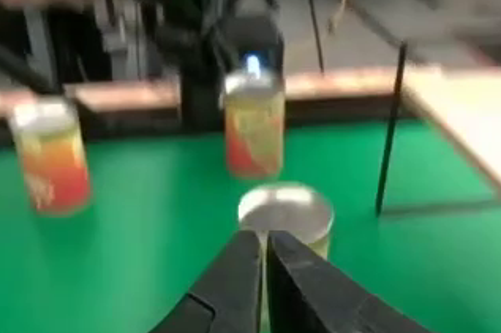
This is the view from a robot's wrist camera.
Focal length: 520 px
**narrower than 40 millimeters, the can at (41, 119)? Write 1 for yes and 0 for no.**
0

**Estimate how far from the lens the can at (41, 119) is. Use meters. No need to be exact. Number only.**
0.50

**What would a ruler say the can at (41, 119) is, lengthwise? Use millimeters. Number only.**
118

